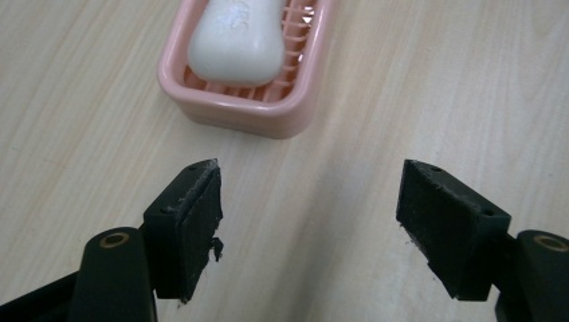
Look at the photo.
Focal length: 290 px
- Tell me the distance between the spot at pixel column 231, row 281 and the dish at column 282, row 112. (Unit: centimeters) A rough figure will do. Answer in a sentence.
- The distance is about 10 centimeters.
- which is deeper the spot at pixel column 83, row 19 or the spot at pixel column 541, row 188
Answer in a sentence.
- The farther one is the spot at pixel column 83, row 19.
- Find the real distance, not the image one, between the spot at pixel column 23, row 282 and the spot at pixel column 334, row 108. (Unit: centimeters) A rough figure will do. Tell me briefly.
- 21 centimeters
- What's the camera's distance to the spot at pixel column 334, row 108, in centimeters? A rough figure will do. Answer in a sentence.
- I'd say 18 centimeters.
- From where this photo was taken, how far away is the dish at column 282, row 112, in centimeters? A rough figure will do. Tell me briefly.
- Roughly 14 centimeters.
